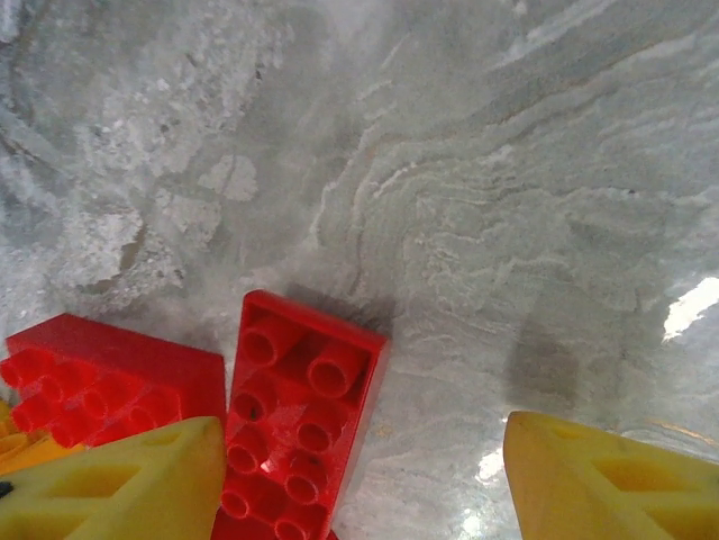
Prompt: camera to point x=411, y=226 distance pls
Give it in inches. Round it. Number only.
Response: 4

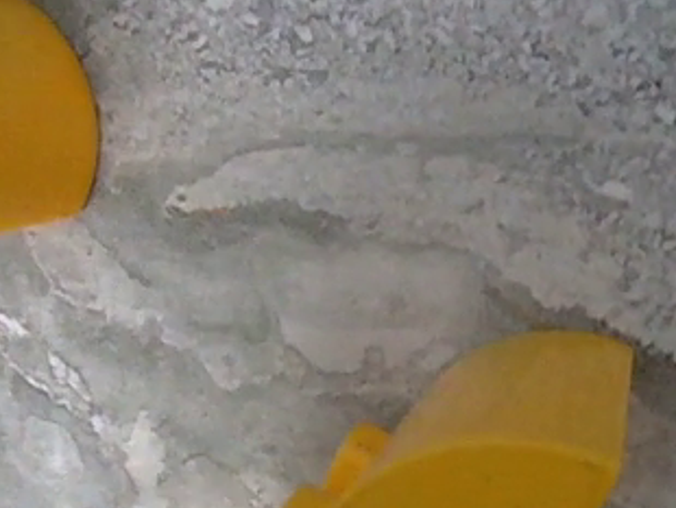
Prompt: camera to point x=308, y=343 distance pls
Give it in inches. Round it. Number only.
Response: 4

